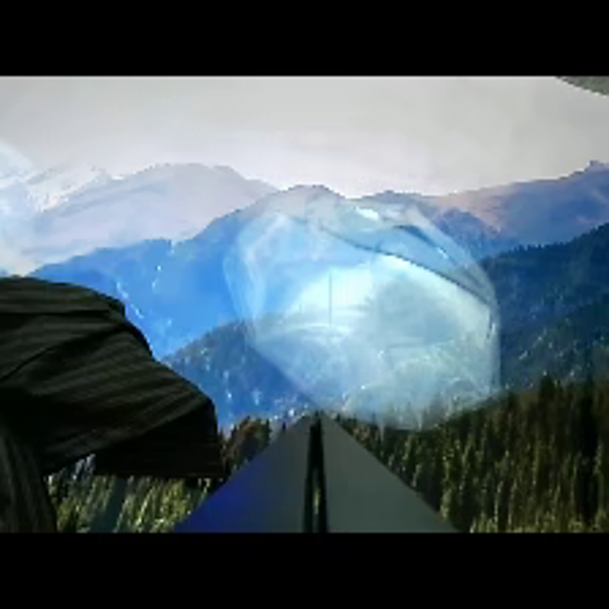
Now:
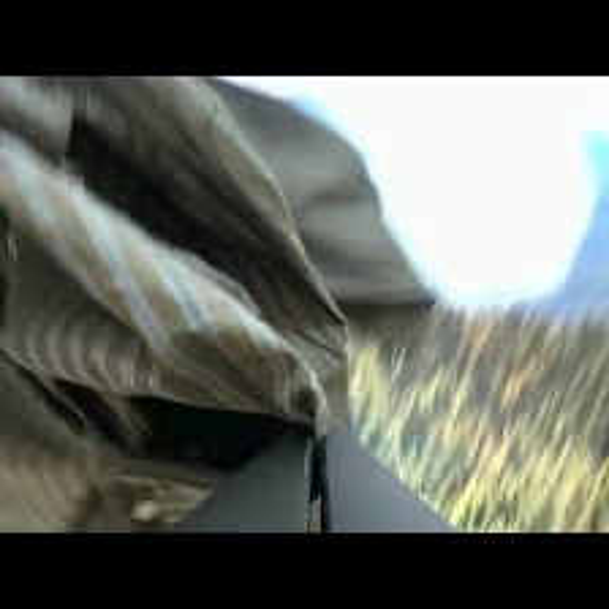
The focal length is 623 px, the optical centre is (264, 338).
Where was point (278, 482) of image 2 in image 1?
on the gripper
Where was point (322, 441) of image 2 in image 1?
on the gripper
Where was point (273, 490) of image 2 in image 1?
on the gripper
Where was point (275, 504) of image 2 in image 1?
on the gripper
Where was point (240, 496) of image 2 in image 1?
on the gripper
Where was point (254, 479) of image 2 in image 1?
on the gripper
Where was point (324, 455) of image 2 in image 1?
on the gripper
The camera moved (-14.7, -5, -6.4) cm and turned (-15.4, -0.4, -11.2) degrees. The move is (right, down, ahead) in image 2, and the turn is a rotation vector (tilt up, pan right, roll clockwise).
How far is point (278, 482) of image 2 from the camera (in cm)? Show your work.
Same point in image 1: it moves with the camera, so can't triangulate
Estimated depth ~ 12.0 cm
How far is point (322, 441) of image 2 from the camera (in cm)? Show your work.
Same point in image 1: it moves with the camera, so can't triangulate
Estimated depth ~ 14.4 cm
